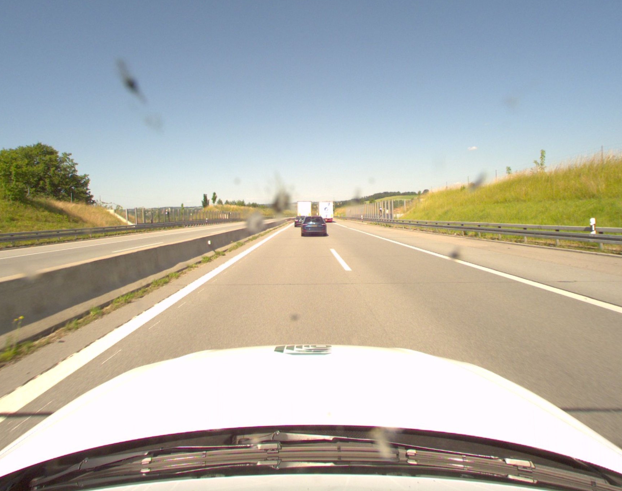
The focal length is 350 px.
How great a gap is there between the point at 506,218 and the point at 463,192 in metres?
12.6

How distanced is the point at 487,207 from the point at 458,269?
61.8 ft

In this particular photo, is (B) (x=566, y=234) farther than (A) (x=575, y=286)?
Yes

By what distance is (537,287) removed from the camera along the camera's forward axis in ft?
23.9

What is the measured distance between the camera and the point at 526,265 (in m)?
10.2

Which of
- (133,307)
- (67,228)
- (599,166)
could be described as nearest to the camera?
(133,307)

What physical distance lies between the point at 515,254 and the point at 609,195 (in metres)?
7.95

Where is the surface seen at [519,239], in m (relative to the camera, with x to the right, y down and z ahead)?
(10.12, -0.35, 17.56)

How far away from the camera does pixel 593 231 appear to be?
14.6 m

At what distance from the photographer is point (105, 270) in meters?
6.32

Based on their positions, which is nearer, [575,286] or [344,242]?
[575,286]

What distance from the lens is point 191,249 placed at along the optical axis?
36.5ft

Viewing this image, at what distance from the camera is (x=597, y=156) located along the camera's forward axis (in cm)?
1968

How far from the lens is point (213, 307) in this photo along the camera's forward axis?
5876 millimetres

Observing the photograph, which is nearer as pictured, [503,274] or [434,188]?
[503,274]

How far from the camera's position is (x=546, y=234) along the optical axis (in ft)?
50.0

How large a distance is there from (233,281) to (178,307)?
7.53 ft

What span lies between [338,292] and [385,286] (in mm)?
1148

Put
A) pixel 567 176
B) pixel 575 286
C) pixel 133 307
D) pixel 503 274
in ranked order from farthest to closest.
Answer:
pixel 567 176 > pixel 503 274 > pixel 575 286 > pixel 133 307

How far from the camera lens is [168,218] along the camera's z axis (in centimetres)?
4778

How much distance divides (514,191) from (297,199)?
41715 mm

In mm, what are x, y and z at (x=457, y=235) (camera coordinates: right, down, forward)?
(9334, -684, 22868)

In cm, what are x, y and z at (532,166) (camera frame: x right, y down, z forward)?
(1583, -565, 2536)
